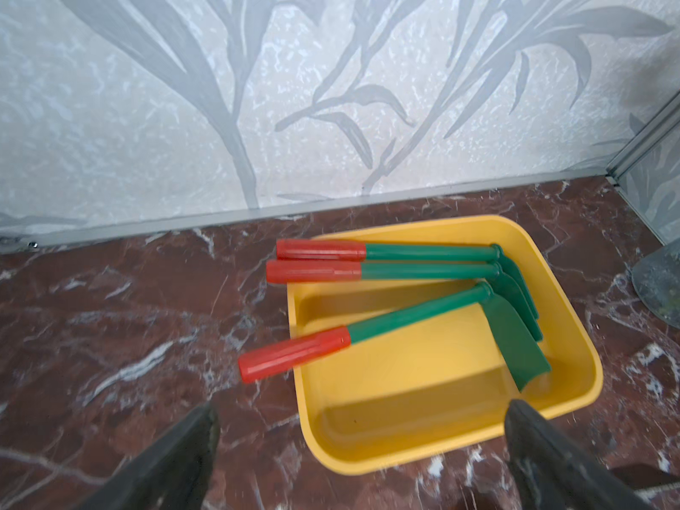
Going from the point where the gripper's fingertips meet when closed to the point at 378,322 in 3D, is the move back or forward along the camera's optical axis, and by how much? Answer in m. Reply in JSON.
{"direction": "forward", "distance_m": 0.232}

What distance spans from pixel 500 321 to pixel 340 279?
0.234m

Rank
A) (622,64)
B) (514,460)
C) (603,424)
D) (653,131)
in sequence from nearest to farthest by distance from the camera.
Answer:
1. (514,460)
2. (603,424)
3. (622,64)
4. (653,131)

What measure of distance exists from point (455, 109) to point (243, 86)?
313mm

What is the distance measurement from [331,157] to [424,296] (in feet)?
0.830

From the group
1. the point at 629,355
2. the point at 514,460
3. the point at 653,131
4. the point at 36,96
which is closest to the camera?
the point at 514,460

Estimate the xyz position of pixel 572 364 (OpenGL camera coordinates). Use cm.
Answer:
(29.3, -12.8, -33.8)

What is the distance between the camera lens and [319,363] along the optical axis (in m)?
0.366

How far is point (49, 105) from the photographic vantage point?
335 mm

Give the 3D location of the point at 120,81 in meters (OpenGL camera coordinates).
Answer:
(-0.237, 0.177, -0.329)

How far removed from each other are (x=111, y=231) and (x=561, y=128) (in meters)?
0.804

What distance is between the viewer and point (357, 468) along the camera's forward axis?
10.29 inches

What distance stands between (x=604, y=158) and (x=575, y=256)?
0.318m

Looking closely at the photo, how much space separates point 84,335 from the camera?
1.253ft

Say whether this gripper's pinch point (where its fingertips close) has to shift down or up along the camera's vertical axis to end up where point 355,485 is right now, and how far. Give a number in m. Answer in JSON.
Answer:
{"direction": "down", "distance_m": 0.186}

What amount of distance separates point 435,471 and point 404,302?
191 millimetres

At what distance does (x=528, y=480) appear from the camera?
7.9 cm

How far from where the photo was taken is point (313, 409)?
0.333m

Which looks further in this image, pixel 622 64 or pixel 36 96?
pixel 622 64

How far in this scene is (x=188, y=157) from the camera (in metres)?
0.418

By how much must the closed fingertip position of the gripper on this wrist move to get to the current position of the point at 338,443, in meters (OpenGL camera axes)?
(-0.007, -0.149, -0.230)

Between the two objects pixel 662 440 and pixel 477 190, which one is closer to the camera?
pixel 662 440

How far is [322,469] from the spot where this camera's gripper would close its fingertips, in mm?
284

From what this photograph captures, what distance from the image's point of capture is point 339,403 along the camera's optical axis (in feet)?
1.136

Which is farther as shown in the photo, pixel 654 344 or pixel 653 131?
pixel 653 131

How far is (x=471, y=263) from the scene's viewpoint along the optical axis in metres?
0.420

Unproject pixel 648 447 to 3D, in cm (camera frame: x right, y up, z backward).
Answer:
(39.6, -23.1, -33.8)
